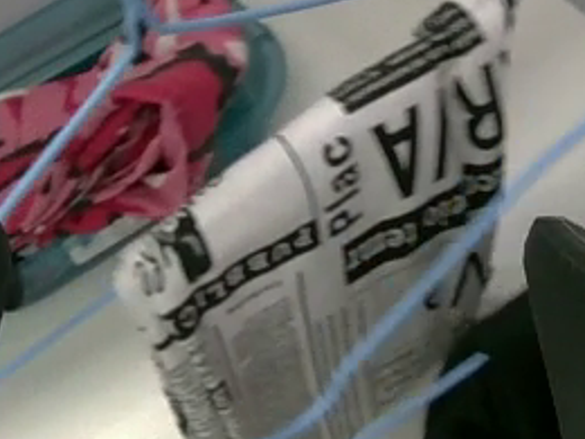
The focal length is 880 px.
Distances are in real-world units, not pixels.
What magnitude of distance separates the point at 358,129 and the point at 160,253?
0.351 feet

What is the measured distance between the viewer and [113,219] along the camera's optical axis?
661 millimetres

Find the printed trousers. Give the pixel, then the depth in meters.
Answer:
[334,246], 0.436 meters

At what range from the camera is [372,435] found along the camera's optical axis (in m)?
0.607

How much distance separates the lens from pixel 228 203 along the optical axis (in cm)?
39.8

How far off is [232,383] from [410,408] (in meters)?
0.220

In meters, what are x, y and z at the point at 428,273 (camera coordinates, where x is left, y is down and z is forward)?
(-0.075, 0.029, 0.493)

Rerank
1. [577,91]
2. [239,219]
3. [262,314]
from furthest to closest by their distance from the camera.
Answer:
[577,91] → [262,314] → [239,219]

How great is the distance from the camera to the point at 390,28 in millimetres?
848

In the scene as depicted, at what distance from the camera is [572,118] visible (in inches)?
30.05

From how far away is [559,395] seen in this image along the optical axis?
14.0 centimetres

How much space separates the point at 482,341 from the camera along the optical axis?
1.241 feet

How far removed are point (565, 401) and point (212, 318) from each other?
0.957ft

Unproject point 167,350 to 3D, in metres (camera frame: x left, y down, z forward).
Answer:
(0.058, 0.059, 0.415)

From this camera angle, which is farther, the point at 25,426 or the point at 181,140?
the point at 25,426

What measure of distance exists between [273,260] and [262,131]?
352 mm

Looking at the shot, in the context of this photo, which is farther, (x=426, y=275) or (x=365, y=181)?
(x=426, y=275)

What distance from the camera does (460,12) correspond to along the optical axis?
429mm
